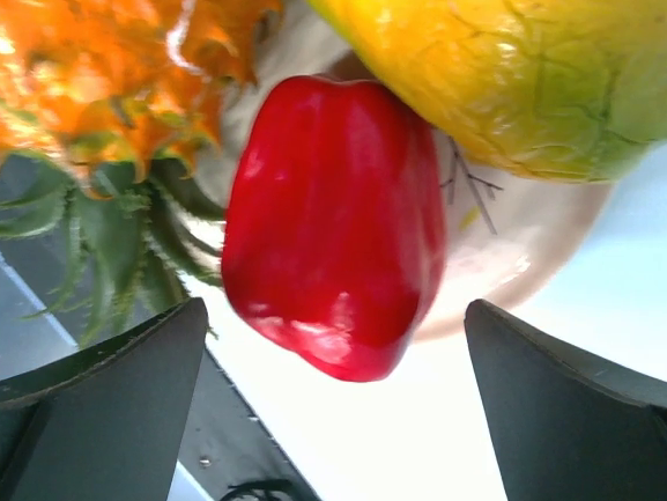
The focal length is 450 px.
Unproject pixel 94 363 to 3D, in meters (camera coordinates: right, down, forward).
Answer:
(-0.048, 0.023, 0.091)

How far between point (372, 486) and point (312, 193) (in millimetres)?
259

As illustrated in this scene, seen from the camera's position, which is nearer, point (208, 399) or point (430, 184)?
point (430, 184)

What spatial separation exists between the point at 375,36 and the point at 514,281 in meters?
0.12

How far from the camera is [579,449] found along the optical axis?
0.255ft

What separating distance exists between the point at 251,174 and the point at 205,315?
0.05m

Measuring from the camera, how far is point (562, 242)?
0.537 ft

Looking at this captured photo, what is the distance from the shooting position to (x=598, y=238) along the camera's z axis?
165 millimetres

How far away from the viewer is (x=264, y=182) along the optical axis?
4.92 inches

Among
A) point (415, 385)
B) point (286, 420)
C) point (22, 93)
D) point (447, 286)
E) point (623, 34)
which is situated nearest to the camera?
point (623, 34)

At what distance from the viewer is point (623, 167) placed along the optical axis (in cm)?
10.0

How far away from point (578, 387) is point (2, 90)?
132 millimetres

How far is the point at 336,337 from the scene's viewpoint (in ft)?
0.38

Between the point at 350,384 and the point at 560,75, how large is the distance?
20.8 cm

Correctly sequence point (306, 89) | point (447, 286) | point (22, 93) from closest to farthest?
1. point (22, 93)
2. point (306, 89)
3. point (447, 286)

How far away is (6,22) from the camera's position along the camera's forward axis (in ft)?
0.29

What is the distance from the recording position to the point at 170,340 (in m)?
0.12

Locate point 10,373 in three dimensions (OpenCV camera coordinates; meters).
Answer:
(-0.296, 0.112, 0.415)

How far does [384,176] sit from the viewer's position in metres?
0.12

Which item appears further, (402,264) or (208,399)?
(208,399)

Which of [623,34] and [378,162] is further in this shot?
[378,162]

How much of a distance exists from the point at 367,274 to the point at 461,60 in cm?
5.3

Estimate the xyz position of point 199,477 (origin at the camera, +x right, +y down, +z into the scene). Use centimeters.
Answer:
(-11.5, 19.2, 38.5)
